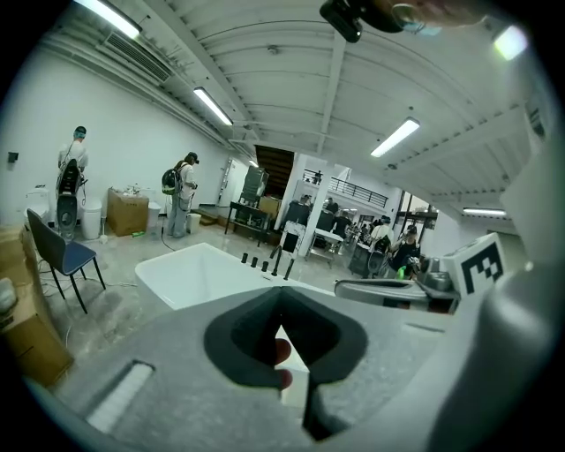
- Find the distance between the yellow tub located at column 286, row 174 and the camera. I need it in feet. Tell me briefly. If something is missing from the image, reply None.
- None
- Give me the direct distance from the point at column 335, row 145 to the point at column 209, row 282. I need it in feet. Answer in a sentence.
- Taking depth into account, the point at column 335, row 145 and the point at column 209, row 282 are 11.7 ft apart.
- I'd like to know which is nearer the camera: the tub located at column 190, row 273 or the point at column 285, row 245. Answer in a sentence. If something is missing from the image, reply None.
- Comparing the tub located at column 190, row 273 with the point at column 285, row 245, the nearer to the camera is the tub located at column 190, row 273.
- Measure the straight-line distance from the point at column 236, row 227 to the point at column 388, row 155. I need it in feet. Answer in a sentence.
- The distance separating the point at column 236, row 227 and the point at column 388, row 155 is roughly 13.8 ft.
